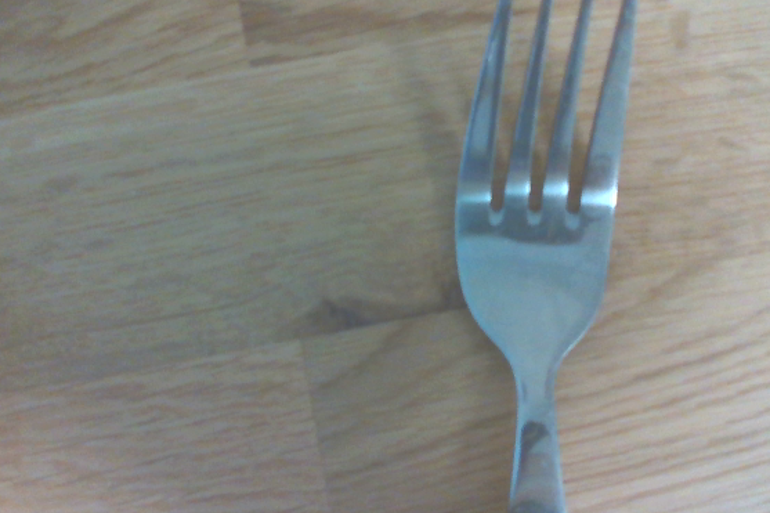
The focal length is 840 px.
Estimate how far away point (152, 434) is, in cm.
14.9
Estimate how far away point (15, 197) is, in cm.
15.2
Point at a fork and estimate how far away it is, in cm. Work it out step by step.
Location: (531, 267)
Opposite edges: (458, 266), (604, 282)
Span in pixels = sqrt((604 - 458)**2 + (282 - 266)**2) = 147 px
True span ~ 2.4 cm
Depth = focal length * true span / span in pixels = 840 * 2.4 / 147 = 13.7 cm
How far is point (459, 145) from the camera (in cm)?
15.1
